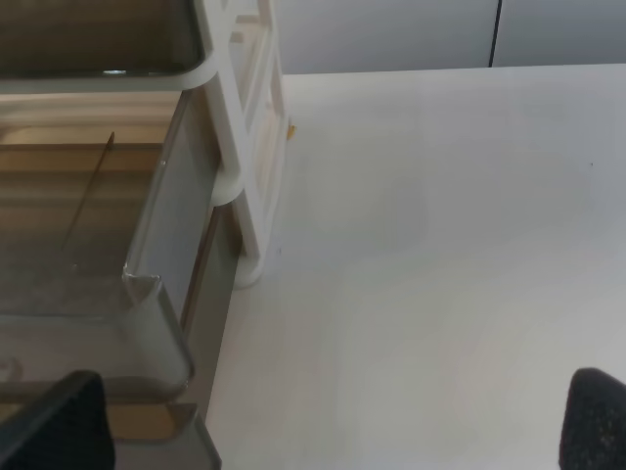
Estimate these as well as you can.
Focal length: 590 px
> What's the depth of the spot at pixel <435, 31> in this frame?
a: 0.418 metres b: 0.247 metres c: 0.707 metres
c: 0.707 metres
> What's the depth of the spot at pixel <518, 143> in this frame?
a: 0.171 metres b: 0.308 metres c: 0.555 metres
c: 0.555 metres
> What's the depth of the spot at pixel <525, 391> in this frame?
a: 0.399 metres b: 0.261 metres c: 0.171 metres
a: 0.399 metres
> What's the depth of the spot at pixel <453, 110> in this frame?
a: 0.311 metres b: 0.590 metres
b: 0.590 metres
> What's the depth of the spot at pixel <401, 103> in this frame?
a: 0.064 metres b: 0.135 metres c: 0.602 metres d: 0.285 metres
c: 0.602 metres
